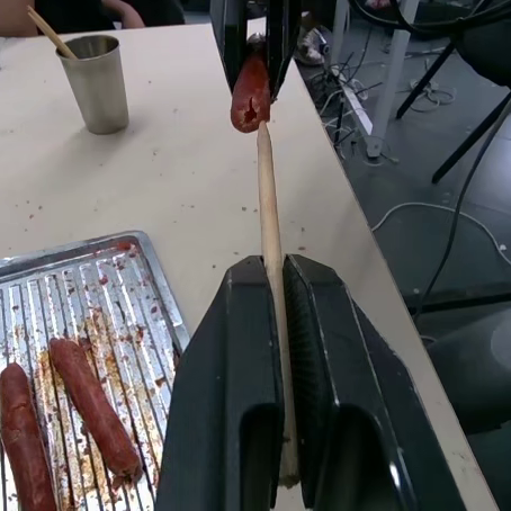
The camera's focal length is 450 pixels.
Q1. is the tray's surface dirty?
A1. yes, it's stained

Q2. How far back from the lens is the metal cup @ 97,82 (centimeters)? Leave out the unit.
A2. 44.7

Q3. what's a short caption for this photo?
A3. robot grippers skewering a sausage

Q4. Please tell me how long the metal cup @ 97,82 is. In centimeters, please. Leave out the unit.
A4. 10.0

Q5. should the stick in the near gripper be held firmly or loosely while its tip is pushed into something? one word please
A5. firmly

Q6. How wide is the metal cup @ 97,82 where the fingers would close on it (centimeters)? Leave out the unit.
A6. 5.4

